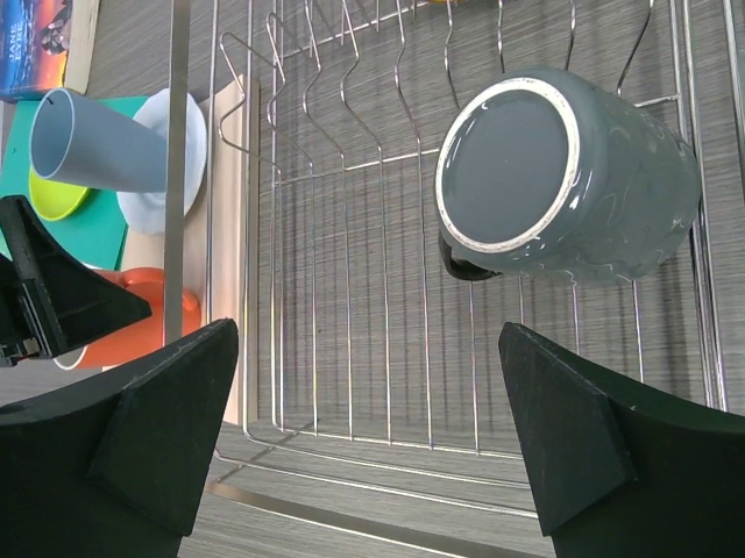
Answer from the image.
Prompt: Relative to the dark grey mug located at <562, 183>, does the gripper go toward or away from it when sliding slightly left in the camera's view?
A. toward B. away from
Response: B

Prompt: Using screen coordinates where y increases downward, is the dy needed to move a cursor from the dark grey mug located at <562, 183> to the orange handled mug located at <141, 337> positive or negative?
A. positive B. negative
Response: A

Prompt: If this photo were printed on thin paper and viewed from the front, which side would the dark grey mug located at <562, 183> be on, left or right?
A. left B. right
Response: B

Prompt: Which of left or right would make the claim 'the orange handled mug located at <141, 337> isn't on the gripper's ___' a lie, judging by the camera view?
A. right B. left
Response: B

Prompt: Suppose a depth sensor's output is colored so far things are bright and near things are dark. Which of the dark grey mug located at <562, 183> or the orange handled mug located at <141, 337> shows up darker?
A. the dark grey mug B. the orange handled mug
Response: A

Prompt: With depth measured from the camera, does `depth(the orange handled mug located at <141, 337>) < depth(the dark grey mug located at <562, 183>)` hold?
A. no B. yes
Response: A

